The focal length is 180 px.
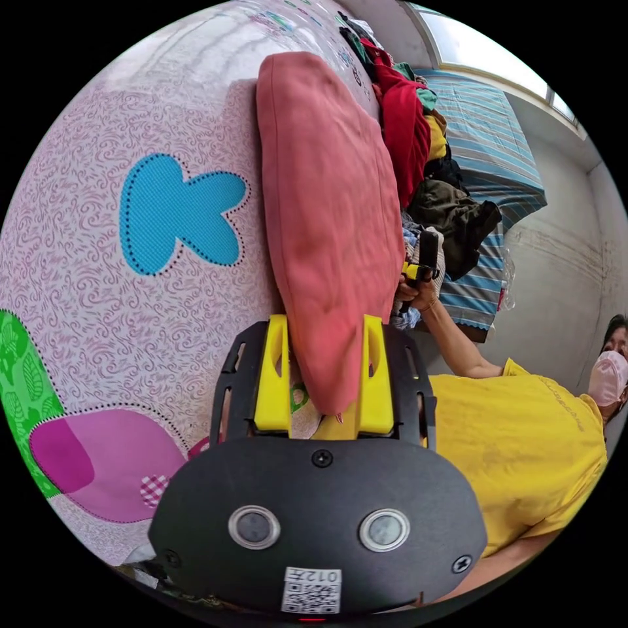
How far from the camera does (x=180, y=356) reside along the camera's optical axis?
100 mm

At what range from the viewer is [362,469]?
0.142 feet

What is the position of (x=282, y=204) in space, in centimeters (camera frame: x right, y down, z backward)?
(-2.3, -7.7, -10.9)

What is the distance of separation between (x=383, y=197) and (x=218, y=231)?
0.737 feet

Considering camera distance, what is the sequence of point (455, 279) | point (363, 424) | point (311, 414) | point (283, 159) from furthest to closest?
point (455, 279) > point (311, 414) > point (283, 159) > point (363, 424)

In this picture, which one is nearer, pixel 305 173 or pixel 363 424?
pixel 363 424

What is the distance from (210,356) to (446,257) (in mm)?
1121

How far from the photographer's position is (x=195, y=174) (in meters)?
0.081

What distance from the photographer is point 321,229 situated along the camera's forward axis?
0.396 feet

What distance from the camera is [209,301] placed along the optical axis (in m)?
0.115

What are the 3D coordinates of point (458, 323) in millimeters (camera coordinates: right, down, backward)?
(970, 27, -1034)

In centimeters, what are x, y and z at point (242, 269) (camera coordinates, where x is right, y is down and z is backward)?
(-5.8, -3.9, -13.4)

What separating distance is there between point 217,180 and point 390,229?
0.813ft

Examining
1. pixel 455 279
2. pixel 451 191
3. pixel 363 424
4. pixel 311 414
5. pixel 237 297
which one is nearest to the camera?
pixel 363 424

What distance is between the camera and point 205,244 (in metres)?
0.104

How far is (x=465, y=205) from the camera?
2.076 ft

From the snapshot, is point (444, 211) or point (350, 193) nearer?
point (350, 193)

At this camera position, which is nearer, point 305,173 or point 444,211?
point 305,173

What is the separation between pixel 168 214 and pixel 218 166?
5.2cm

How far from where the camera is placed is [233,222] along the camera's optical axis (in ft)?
0.385

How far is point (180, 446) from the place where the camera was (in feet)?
0.320

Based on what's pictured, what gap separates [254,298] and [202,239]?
65 millimetres

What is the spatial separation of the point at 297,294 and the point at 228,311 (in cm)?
5.4
